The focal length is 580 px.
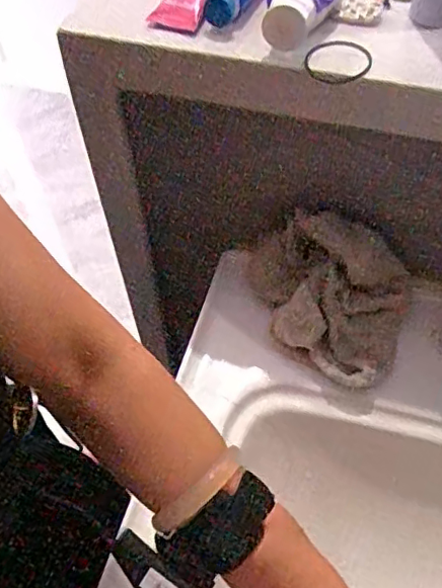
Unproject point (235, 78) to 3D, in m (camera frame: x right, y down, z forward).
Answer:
(0.010, -0.148, 0.399)

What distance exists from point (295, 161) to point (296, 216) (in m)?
0.059

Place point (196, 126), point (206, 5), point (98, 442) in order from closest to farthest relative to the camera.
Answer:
point (98, 442), point (206, 5), point (196, 126)

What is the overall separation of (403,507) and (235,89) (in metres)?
0.370

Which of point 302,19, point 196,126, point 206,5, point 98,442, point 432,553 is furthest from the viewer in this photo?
point 432,553

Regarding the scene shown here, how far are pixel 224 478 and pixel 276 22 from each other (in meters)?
0.289

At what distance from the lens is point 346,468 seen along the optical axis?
0.502 meters

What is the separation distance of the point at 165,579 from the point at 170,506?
0.159ft

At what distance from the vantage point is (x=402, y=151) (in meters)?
0.406

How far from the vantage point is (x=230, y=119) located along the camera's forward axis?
16.87 inches

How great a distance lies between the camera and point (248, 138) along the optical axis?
0.437m

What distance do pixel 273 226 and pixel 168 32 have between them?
178 mm

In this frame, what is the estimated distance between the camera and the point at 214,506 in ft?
1.119

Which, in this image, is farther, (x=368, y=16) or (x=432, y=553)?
(x=432, y=553)

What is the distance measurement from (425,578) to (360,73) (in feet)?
1.375

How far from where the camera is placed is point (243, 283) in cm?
53.3

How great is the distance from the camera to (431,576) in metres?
0.499

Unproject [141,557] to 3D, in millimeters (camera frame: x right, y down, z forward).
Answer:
(-45, 151, 333)

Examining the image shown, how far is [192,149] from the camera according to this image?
474 mm

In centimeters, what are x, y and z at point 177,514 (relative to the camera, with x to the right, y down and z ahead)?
(-2.3, 12.0, 31.5)

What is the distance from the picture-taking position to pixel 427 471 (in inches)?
18.90

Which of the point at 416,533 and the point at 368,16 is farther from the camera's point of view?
the point at 416,533
